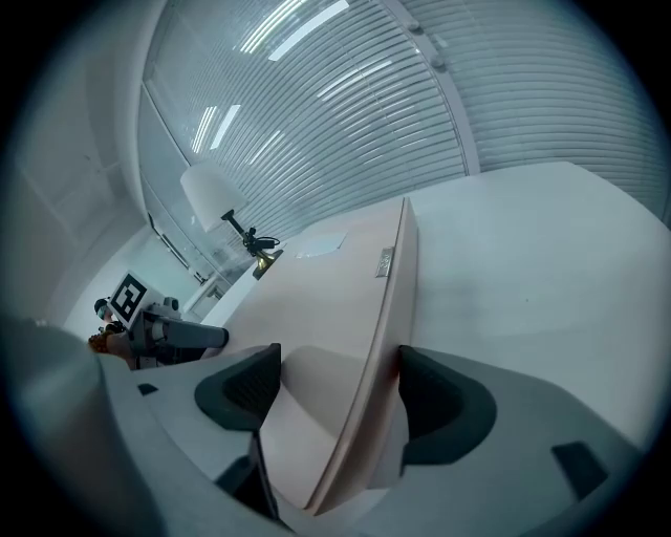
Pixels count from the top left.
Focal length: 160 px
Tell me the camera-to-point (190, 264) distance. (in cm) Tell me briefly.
The camera is separated from point (190, 264) by 179.0 centimeters.
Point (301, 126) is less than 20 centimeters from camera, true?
nope
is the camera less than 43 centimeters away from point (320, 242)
yep
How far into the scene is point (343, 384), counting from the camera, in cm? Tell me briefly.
Point (343, 384) lies at roughly 7.1 centimeters from the camera.
